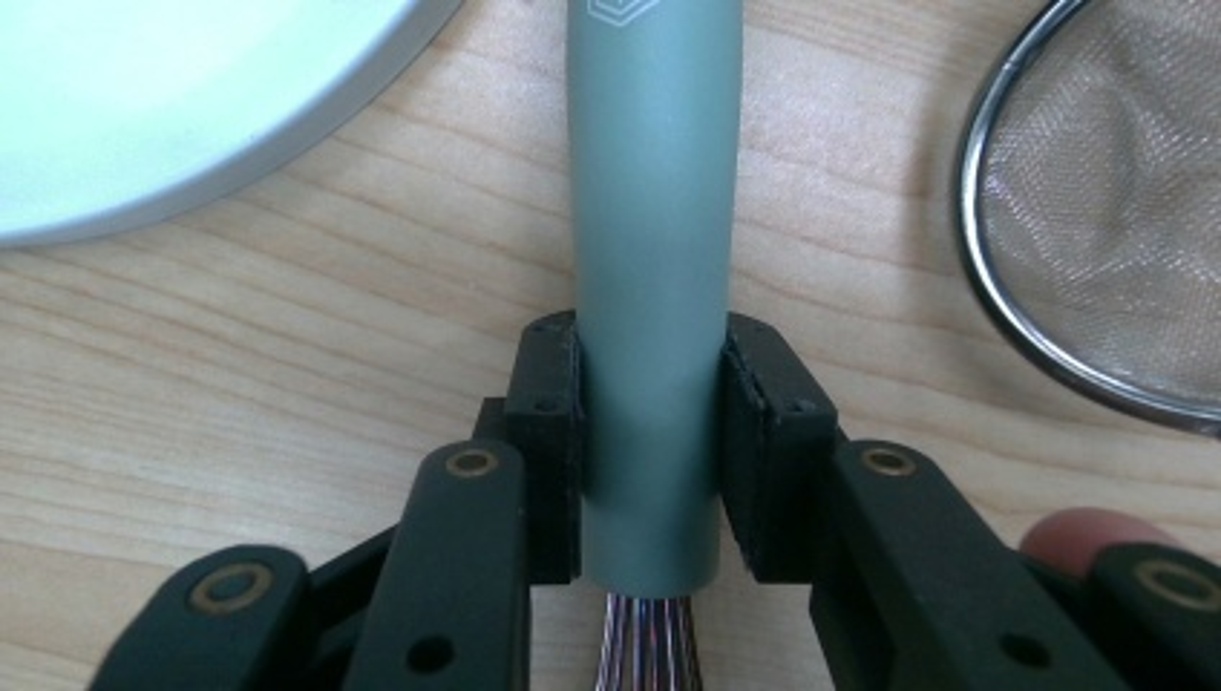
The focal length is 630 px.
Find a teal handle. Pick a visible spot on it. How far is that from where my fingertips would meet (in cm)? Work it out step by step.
Where the fingertips would meet: at (658, 381), depth ≈ 11.2 cm
Teal handle: at (655, 50), depth ≈ 7.3 cm
Ahead = object depth - fingertip depth = 7.3 - 11.2 = -3.9 cm
Right of the fingertips ≈ -0.3 cm
Down from the fingertips ≈ -4.1 cm
Straight-line distance = √(ahead² + right² + down²) = √((-3.9)² + (-0.3)² + (-4.1)²) = 5.7 cm
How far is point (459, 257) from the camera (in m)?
0.11
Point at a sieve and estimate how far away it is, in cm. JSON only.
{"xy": [1092, 145], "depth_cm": 10.5}
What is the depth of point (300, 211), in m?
0.10
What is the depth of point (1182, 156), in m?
0.10
